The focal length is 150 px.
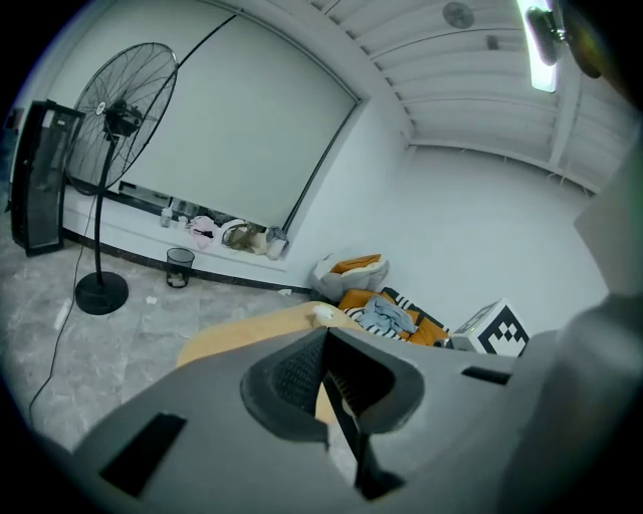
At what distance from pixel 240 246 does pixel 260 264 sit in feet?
0.886

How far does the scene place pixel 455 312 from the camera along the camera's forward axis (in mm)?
1139

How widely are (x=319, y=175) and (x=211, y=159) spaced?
1030mm

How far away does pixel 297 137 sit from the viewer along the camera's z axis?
1.257 meters

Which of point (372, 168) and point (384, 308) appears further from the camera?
point (372, 168)

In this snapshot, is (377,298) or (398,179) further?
(398,179)

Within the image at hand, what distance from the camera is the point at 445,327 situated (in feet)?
3.769

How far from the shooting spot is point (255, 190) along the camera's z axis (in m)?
1.310

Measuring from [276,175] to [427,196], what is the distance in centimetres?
173.1

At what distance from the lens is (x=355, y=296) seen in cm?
135.2

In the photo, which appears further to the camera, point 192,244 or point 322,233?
point 322,233

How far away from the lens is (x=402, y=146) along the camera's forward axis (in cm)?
172.1

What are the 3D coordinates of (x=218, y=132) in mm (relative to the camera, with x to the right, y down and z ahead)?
(-852, -1015, 888)

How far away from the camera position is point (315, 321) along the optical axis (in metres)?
0.721

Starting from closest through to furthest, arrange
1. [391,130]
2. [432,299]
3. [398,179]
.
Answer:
[432,299] < [391,130] < [398,179]

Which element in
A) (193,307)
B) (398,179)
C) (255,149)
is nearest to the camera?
(193,307)

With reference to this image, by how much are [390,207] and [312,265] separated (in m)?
1.290

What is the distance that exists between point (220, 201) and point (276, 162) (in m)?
0.638

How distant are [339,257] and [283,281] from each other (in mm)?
722

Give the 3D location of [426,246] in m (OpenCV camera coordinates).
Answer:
(1.149, -0.101, 1.489)

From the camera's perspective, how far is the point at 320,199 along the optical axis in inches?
58.26

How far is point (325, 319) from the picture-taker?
0.693 m

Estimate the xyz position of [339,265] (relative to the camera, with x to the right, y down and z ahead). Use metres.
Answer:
(0.153, 0.092, 1.394)
